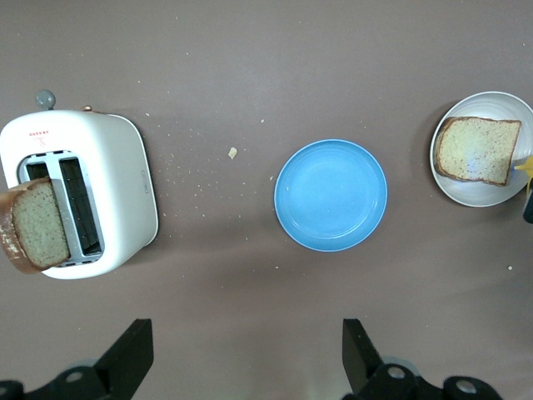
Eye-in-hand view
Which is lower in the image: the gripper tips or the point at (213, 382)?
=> The point at (213, 382).
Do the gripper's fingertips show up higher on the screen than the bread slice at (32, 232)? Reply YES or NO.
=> NO.
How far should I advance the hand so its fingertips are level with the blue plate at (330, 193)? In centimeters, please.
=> 41.9 centimeters.
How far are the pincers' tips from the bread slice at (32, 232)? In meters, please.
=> 0.334 meters.
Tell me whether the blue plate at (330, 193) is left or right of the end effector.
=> Right.
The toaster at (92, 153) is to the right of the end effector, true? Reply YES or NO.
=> NO.
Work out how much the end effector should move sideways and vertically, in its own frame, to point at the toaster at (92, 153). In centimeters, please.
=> 21.3 centimeters to the left and 10.3 centimeters up.
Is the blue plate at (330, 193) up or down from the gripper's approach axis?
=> Up.
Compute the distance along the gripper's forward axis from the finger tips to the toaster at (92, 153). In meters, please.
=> 0.248 meters.
